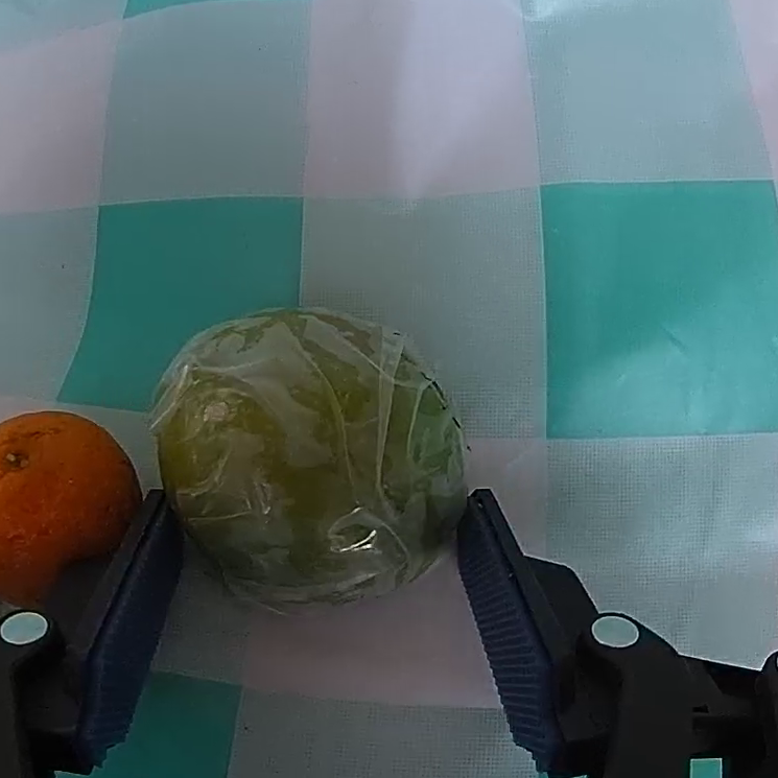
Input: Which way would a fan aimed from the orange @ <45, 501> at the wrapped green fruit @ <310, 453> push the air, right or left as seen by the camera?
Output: right
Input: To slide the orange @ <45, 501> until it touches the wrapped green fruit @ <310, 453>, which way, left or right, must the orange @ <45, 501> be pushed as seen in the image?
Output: right
